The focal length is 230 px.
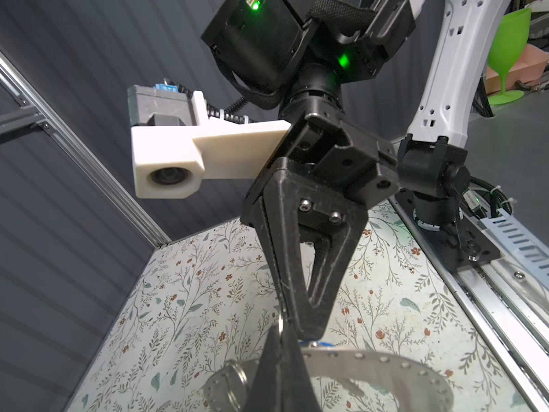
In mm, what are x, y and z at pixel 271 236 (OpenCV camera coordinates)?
(-2, 17, 137)

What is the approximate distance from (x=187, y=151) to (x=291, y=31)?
0.110m

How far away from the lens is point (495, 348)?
0.253 metres

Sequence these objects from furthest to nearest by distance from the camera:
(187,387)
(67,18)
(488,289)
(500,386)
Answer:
(67,18), (187,387), (488,289), (500,386)

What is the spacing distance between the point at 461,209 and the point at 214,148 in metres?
0.437

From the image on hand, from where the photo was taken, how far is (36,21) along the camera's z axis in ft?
1.689

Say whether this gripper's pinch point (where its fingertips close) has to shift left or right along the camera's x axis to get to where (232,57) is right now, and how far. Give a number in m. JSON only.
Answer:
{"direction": "left", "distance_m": 0.030}

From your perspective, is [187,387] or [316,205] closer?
[316,205]

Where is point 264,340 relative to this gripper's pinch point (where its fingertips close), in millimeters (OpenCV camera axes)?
(-18, 156, 287)

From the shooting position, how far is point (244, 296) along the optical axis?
466 mm

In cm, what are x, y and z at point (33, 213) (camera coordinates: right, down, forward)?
(-54.4, 1.5, 53.4)

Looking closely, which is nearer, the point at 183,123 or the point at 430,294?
the point at 183,123

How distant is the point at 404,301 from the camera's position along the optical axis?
1.080ft

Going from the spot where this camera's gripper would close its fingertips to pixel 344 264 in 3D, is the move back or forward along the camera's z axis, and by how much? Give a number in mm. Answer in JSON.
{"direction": "forward", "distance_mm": 39}

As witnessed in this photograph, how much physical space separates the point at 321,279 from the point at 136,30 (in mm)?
649

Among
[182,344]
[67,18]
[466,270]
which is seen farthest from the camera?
[67,18]

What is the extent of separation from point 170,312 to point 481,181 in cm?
67.0

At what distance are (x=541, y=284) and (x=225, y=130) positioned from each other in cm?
40.6

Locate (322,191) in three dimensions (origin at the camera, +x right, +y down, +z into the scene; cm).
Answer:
(2.8, -0.8, 13.5)

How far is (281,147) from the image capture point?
14.3 cm

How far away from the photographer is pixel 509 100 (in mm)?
546

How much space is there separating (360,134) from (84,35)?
693 millimetres

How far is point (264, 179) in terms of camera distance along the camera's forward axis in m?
0.147

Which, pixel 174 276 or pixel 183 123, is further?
pixel 174 276

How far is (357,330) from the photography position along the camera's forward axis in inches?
12.92

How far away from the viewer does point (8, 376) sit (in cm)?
42.7

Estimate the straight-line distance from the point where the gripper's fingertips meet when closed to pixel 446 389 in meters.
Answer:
0.082
